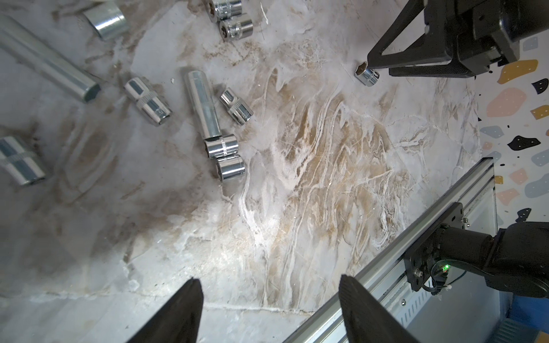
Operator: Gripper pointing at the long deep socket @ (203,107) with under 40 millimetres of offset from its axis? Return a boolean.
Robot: False
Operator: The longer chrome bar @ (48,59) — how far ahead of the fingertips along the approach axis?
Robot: Projected onto the approach axis, the distance from the fingertips to the longer chrome bar @ (48,59) comes to 65 millimetres.
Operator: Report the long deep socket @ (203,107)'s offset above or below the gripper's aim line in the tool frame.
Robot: For the arm to point straight at the long deep socket @ (203,107), its up/down shift in gripper coordinates is 67 millimetres up.
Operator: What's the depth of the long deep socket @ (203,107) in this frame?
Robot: The range from the camera to the long deep socket @ (203,107) is 149 millimetres.
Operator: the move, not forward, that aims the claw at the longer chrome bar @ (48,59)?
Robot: In its own frame, the gripper should go toward the longer chrome bar @ (48,59) by 127 millimetres to the left and 95 millimetres up.
